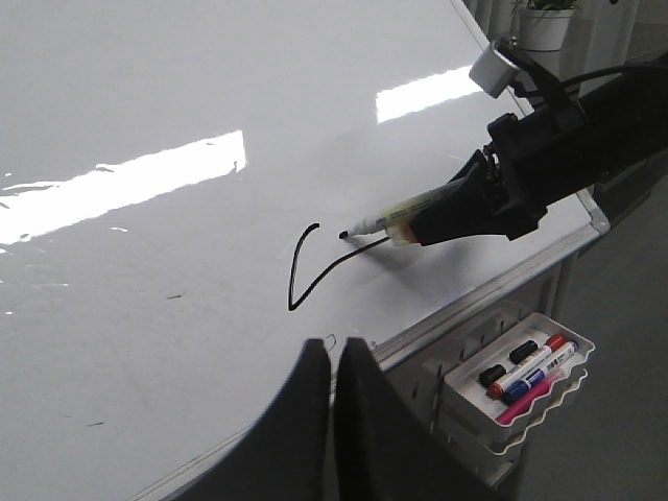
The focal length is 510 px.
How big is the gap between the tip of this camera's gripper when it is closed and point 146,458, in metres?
0.242

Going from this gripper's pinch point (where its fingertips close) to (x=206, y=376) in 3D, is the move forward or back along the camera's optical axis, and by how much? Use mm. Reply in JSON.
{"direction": "forward", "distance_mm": 222}

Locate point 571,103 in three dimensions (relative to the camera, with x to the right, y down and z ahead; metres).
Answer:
(0.151, -0.081, 0.332)

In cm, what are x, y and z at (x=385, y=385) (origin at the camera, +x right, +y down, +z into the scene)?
(0.9, 2.7, 9.1)

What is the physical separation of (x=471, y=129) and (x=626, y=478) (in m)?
1.203

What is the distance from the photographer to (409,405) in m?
0.541

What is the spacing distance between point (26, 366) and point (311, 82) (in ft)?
1.054

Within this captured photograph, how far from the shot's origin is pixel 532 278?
0.507m

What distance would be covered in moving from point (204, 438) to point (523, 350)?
0.434m

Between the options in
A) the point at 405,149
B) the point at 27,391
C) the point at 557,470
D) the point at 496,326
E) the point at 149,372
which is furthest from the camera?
the point at 557,470

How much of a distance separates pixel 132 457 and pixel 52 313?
98mm

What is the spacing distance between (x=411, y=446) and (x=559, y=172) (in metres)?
0.304

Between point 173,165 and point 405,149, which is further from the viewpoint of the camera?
point 405,149

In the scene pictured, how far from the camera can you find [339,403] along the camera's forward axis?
0.316 feet

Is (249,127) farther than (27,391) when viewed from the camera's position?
Yes

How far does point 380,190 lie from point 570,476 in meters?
1.156

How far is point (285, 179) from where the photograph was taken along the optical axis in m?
0.428

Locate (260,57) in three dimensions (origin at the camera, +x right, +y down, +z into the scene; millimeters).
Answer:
(-66, -153, 461)

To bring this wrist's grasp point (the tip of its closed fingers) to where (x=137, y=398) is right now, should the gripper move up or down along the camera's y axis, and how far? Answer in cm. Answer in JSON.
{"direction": "down", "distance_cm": 7.0}

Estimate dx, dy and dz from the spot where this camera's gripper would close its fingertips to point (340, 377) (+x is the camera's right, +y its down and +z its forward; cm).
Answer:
(0.2, -0.6, -2.1)

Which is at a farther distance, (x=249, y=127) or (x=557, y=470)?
(x=557, y=470)

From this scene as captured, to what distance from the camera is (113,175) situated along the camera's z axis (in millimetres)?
363

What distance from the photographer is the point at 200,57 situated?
1.417 feet

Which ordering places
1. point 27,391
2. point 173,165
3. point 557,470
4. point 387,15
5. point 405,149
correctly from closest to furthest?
point 27,391 < point 173,165 < point 405,149 < point 387,15 < point 557,470

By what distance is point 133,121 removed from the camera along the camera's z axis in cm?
38.4

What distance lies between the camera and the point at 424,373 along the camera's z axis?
536 millimetres

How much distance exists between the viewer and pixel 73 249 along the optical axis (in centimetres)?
33.3
